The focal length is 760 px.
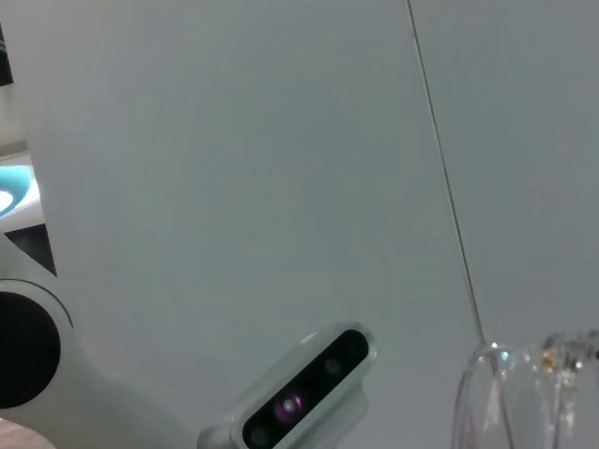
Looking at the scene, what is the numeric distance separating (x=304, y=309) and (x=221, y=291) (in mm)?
81

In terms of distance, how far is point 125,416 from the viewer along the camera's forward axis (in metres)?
0.407

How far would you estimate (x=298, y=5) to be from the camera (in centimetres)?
70.7

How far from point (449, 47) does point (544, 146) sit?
0.121 m

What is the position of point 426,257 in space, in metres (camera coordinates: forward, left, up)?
(0.691, -0.115, -0.030)

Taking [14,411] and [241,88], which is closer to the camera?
[14,411]

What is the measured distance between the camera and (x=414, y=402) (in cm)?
69.5

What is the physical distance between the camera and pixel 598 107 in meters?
0.670

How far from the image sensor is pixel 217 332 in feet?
2.371

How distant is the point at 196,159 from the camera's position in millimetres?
724

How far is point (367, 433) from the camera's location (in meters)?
0.702

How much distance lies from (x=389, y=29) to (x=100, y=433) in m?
0.449

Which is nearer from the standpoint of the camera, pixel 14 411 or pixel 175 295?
pixel 14 411

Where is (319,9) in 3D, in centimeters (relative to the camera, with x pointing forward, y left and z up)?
(70.4, -1.8, 19.6)

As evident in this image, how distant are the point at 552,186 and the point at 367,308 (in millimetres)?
195

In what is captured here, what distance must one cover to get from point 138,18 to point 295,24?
0.152 meters

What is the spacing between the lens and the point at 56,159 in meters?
0.747

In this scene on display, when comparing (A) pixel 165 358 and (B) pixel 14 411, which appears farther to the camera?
(A) pixel 165 358

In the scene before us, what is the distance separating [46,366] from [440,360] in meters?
0.399

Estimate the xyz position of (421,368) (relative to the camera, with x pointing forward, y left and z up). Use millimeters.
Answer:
(693, -111, -131)

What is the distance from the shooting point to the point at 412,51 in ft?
2.265
